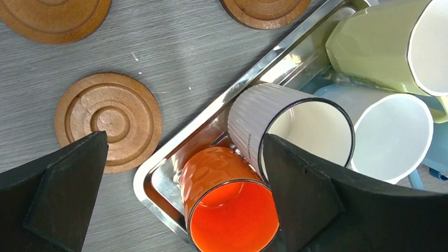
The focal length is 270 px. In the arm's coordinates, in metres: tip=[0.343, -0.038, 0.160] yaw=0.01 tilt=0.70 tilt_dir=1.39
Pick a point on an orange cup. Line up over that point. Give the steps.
Orange cup: pixel (229, 208)
Spot straight below the gripper: (165, 98)
Gap right in the picture ≈ 0.071 m
Gap up in the picture ≈ -0.127 m
Picture right, in the arm's axes = (cos(yaw), sin(yaw)) = (cos(0.01), sin(0.01)) = (1.000, 0.010)
Picture up, in the arm's axes = (-sin(yaw), cos(yaw)) = (-0.010, 1.000)
Move = gap right × picture right + gap up × picture up = 0.071 × (1.000, 0.010) + (-0.127) × (-0.010, 1.000) = (0.072, -0.126) m
Target = tip + move = (0.343, -0.038) + (0.072, -0.126) = (0.415, -0.164) m
Length of the move = √(0.072² + (-0.126)²) = 0.145 m
Lined up already (within 0.02 m)? 0.145 ≥ 0.02, so no
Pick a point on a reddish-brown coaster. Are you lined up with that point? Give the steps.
Reddish-brown coaster: pixel (108, 103)
Spot straight below the gripper: (165, 98)
Gap right in the picture ≈ -0.060 m
Gap up in the picture ≈ -0.003 m
Picture right, in the arm's axes = (cos(yaw), sin(yaw)) = (cos(0.01), sin(0.01)) = (1.000, 0.010)
Picture up, in the arm's axes = (-sin(yaw), cos(yaw)) = (-0.010, 1.000)
Move = gap right × picture right + gap up × picture up = -0.060 × (1.000, 0.010) + (-0.003) × (-0.010, 1.000) = (-0.060, -0.004) m
Target = tip + move = (0.343, -0.038) + (-0.060, -0.004) = (0.283, -0.042) m
Length of the move = √((-0.060)² + (-0.004)²) = 0.060 m
Lined up (within 0.02 m)? 0.060 ≥ 0.02, so no
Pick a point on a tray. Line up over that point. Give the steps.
Tray: pixel (295, 66)
Spot straight below the gripper: (165, 98)
Gap right in the picture ≈ 0.149 m
Gap up in the picture ≈ 0.034 m
Picture right, in the arm's axes = (cos(yaw), sin(yaw)) = (cos(0.01), sin(0.01)) = (1.000, 0.010)
Picture up, in the arm's axes = (-sin(yaw), cos(yaw)) = (-0.010, 1.000)
Move = gap right × picture right + gap up × picture up = 0.149 × (1.000, 0.010) + 0.034 × (-0.010, 1.000) = (0.149, 0.035) m
Target = tip + move = (0.343, -0.038) + (0.149, 0.035) = (0.492, -0.003) m
Length of the move = √(0.149² + 0.035²) = 0.153 m
Lined up already (within 0.02 m)? 0.153 ≥ 0.02, so no
